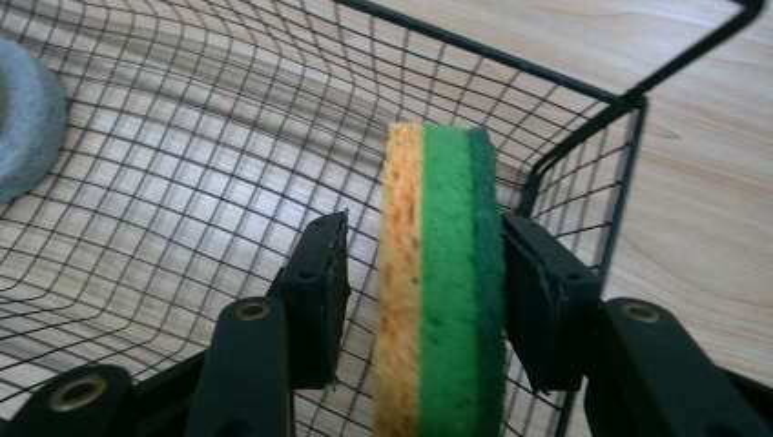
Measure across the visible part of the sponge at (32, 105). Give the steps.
Physical size ≈ 5.9 cm
Endpoints: (32, 57), (32, 188)
Size in pixels = 188 - 57 = 131 px
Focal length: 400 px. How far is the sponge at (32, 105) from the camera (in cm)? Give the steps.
Distance = focal length · physical size / size in pixels = 400 · 5.9 / 131 = 18.0 cm
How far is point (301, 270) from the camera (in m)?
0.075
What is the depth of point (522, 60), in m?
0.119
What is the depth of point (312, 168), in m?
0.190
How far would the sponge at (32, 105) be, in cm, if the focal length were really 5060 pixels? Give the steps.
Distance = focal length · physical size / size in pixels = 5060 · 5.9 / 131 = 227.9 cm
